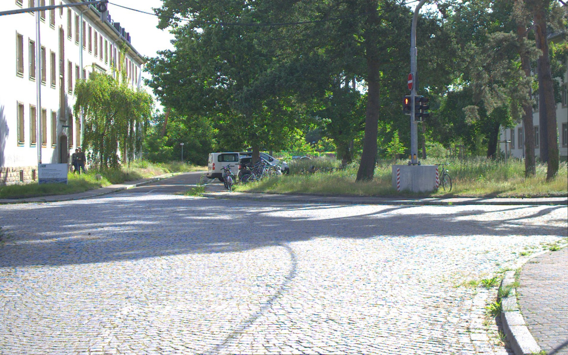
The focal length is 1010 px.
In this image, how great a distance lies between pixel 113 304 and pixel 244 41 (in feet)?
138

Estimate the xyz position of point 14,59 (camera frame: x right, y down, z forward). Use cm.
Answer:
(-1260, -534, 4774)

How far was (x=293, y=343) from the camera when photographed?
828cm

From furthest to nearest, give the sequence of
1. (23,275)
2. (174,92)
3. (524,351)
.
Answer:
(174,92) → (23,275) → (524,351)

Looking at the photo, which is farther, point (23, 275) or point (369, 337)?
point (23, 275)

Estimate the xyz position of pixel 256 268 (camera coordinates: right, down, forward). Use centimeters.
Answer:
(-34, 125, 1349)

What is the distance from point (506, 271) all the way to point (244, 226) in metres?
8.84

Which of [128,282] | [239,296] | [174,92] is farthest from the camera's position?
[174,92]

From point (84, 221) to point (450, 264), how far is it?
1162 cm

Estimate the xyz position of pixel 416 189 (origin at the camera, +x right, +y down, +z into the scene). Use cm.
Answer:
(461, 52, 3470)

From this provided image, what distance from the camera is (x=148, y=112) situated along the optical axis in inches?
2534

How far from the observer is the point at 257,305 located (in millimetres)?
10275

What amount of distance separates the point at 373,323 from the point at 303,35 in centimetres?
3253

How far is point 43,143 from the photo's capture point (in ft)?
177

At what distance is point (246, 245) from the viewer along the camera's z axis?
17057 millimetres

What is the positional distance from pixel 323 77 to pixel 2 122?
1570cm

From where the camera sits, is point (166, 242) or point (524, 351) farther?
point (166, 242)

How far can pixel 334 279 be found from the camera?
12.4 metres

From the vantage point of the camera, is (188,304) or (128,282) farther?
(128,282)

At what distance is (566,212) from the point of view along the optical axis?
25.8 m

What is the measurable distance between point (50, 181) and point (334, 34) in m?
15.6

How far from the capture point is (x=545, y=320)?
356 inches

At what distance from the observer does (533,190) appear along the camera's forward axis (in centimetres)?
3435
